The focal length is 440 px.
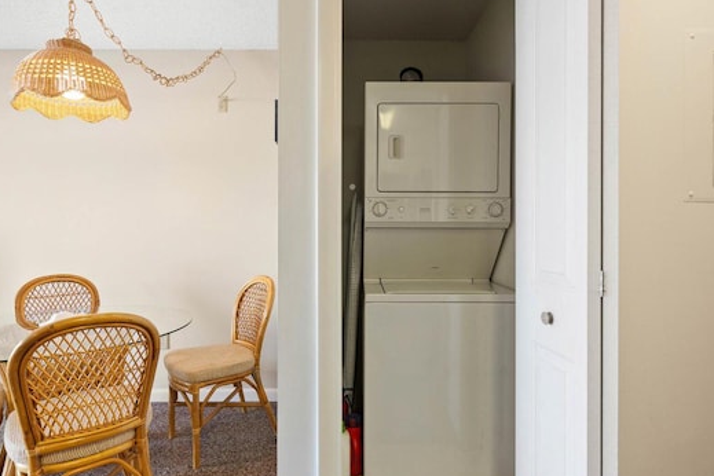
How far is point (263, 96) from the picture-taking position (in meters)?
3.26

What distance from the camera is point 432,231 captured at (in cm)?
229

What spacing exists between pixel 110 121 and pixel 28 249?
1124 millimetres

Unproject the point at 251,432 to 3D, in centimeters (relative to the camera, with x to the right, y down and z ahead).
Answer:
(-65, 120, 272)

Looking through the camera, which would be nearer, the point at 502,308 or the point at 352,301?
the point at 502,308

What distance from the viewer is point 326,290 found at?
4.68 feet

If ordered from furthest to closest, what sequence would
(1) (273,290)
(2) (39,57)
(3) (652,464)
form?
(1) (273,290) → (2) (39,57) → (3) (652,464)

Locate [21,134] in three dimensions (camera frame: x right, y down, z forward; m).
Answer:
(-2.45, -0.76, 3.21)

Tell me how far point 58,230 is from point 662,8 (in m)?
3.69

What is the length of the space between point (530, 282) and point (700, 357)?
507mm

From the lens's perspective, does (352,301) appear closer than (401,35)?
Yes

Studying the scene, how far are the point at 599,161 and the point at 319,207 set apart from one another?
2.68 ft

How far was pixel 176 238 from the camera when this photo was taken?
3.28m

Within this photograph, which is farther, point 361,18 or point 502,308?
point 361,18

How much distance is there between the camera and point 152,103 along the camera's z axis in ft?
10.6

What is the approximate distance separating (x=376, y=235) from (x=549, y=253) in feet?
3.40

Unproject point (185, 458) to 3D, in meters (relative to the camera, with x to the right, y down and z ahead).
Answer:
(-0.93, 1.20, 2.40)

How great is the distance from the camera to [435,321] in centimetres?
201

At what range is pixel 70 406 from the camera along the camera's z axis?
1.58 metres

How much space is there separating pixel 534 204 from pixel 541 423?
74 cm

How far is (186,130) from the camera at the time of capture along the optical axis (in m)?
3.25

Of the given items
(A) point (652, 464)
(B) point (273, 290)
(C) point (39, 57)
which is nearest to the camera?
(A) point (652, 464)

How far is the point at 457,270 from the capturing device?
94.6 inches
